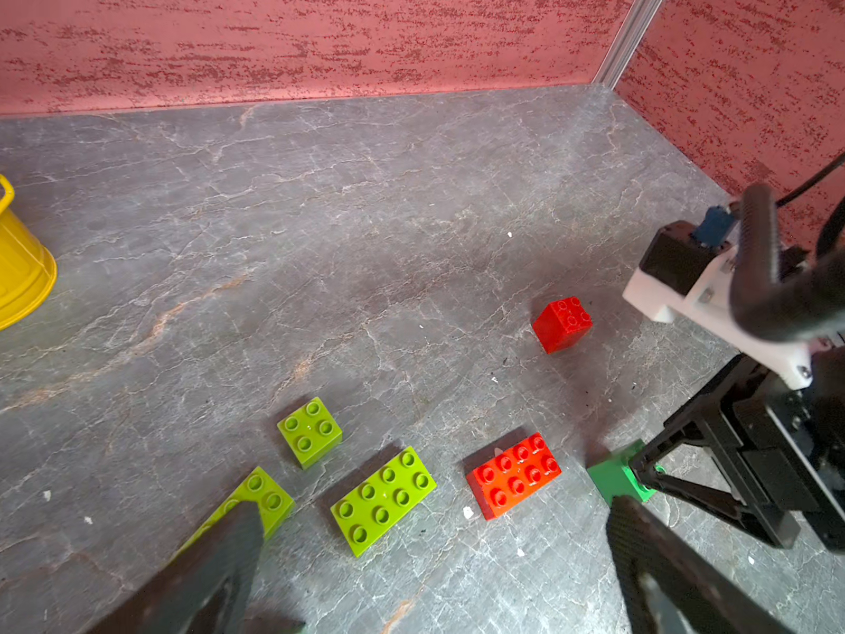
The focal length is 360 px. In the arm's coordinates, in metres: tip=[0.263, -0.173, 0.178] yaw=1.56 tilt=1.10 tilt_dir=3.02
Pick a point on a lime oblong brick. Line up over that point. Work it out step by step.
Lime oblong brick: at (381, 499)
Where the gripper would land: (379, 558)
Offset right in the picture ≈ -0.003 m
Offset up in the picture ≈ 0.029 m
Picture right, in the arm's axes = (cos(yaw), sin(yaw)) = (cos(1.56), sin(1.56)) = (0.011, 1.000)
Picture up, in the arm's axes = (-sin(yaw), cos(yaw)) = (-1.000, 0.011)
Move = offset right × picture right + offset up × picture up = -0.003 × (0.011, 1.000) + 0.029 × (-1.000, 0.011) = (-0.029, -0.003) m
Target = tip + move = (0.263, -0.173) + (-0.029, -0.003) = (0.234, -0.176) m
Length of the move = √((-0.029)² + (-0.003)²) = 0.029 m
Lined up already (within 0.02 m)? 0.029 ≥ 0.02, so no
